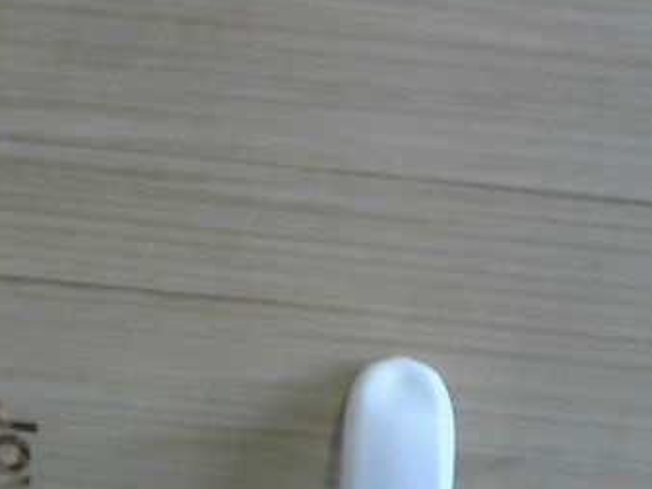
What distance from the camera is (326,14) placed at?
5.36 inches

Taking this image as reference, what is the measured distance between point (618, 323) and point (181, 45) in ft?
0.269

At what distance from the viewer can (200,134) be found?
13.9cm

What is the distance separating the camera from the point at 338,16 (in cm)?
13.6

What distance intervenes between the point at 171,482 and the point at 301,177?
0.056 meters

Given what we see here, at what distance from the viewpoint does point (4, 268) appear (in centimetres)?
14.3

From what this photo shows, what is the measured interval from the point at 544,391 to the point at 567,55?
2.12 inches

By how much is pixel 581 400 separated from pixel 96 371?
0.079 meters

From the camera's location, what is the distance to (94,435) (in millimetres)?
148

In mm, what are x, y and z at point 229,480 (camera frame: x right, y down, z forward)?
(-16, 39, 150)

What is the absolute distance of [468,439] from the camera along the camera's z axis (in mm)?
149

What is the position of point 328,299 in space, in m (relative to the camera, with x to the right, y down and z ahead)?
(0.000, 0.009, 0.144)

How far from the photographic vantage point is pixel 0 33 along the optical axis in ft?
0.446

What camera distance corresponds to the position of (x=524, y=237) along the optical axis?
0.470 feet

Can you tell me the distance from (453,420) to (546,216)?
3.5 centimetres

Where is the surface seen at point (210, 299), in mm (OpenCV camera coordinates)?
(-19, 9, 144)

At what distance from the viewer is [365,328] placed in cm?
14.5
